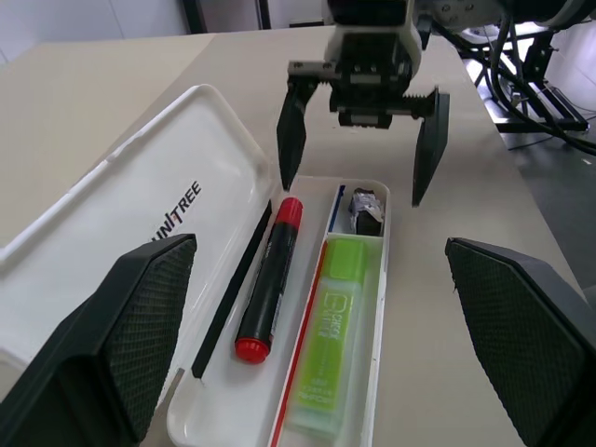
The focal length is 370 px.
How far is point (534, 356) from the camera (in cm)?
6.6
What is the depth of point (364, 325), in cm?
20.0
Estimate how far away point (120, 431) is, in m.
0.064
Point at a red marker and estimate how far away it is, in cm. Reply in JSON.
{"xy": [271, 280], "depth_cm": 21.1}
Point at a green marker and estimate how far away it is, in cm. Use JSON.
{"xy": [328, 349], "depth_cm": 18.1}
